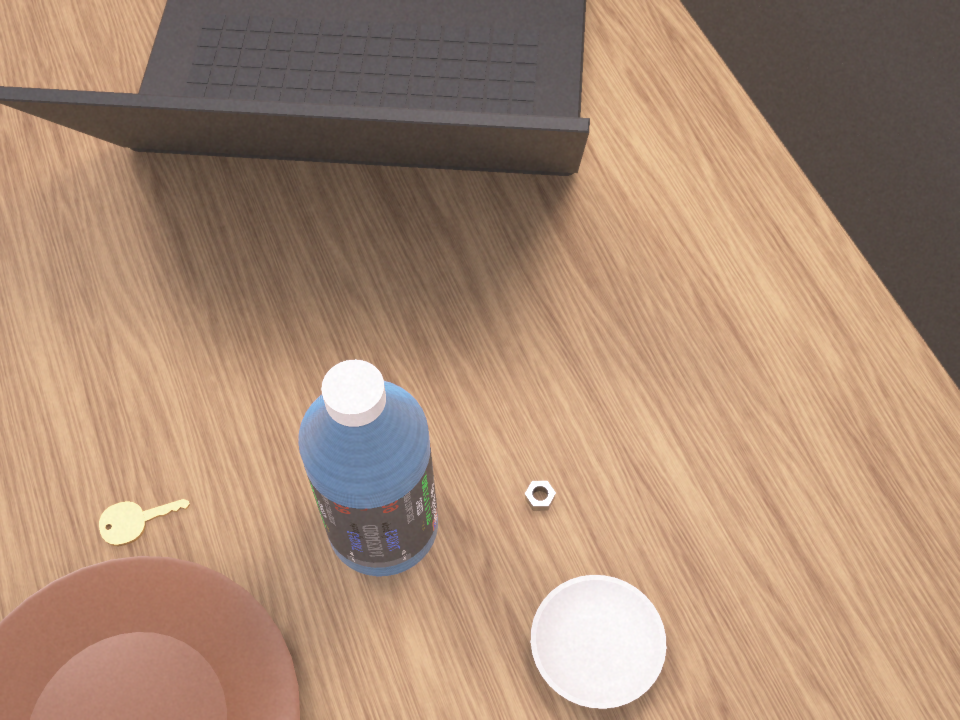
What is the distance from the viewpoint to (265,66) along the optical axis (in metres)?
0.877

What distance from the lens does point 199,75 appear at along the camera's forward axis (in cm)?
87.2

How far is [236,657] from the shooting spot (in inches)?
25.59

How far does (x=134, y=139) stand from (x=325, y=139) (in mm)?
155

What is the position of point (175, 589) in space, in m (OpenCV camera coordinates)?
(-0.177, 0.134, 0.668)

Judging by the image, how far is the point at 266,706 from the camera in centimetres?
63.4

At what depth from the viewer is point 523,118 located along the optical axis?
624 millimetres

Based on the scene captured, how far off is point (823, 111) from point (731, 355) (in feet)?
1.189

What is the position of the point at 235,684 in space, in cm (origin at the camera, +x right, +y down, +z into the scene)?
(-13.7, 18.2, 64.5)

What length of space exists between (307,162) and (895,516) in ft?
1.551

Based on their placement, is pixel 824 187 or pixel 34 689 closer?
pixel 34 689

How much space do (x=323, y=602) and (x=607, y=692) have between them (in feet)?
0.566

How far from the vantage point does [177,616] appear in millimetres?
664

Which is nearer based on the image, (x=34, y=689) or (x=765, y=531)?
(x=34, y=689)

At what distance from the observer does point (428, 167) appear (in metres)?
0.837

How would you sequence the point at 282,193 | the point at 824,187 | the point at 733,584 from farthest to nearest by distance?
1. the point at 824,187
2. the point at 282,193
3. the point at 733,584

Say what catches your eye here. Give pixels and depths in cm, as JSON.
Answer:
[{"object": "bottle", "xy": [370, 470], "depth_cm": 57.4}, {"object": "nut", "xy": [543, 488], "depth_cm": 70.5}]

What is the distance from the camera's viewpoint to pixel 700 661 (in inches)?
25.82
